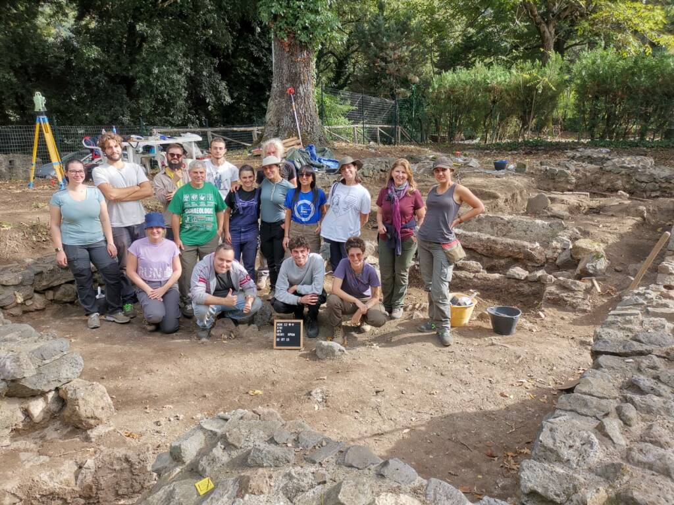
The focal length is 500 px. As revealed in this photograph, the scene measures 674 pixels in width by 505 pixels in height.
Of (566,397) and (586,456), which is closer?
(586,456)

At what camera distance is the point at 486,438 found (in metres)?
3.58

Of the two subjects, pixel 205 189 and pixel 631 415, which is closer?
pixel 631 415

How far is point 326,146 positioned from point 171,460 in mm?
10794

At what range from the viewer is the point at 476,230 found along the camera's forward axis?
8078 mm

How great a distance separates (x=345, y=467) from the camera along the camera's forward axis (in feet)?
8.64

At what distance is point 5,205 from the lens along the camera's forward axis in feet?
26.3

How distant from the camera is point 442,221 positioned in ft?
15.7

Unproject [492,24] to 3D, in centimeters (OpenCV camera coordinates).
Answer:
(773, -1137, 2498)

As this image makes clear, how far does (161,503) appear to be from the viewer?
2604 mm

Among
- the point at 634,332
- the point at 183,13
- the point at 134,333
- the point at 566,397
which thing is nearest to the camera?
the point at 566,397

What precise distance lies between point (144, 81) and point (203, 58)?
2615 millimetres

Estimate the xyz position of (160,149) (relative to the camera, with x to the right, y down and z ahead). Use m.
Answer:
(-4.56, -2.67, 12.98)

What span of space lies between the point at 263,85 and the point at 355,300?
17744mm

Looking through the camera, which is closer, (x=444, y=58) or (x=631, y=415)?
(x=631, y=415)

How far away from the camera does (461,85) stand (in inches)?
723

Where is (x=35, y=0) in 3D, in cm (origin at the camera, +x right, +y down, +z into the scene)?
(-1023, -856, 1698)

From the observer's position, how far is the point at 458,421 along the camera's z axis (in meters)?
3.78

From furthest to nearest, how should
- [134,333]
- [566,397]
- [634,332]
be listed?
1. [134,333]
2. [634,332]
3. [566,397]

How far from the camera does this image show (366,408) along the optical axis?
12.9 ft

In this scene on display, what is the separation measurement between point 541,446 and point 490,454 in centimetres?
71

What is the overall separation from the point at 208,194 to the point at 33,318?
2.54 m

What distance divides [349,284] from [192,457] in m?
2.55
